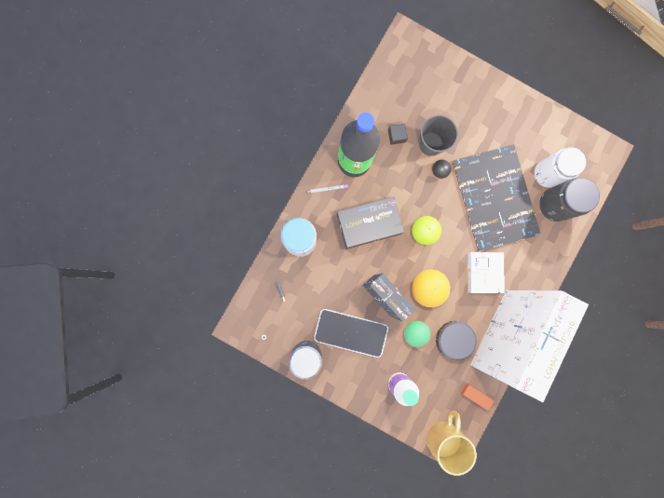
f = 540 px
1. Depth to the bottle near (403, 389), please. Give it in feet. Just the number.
3.5
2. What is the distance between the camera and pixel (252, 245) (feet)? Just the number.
6.8
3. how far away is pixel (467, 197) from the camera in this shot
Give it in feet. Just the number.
4.0
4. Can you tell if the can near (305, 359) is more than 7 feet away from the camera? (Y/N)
N
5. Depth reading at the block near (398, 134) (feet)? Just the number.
4.0
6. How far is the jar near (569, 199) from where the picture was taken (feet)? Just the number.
3.7
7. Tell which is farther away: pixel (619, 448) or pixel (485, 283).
pixel (619, 448)
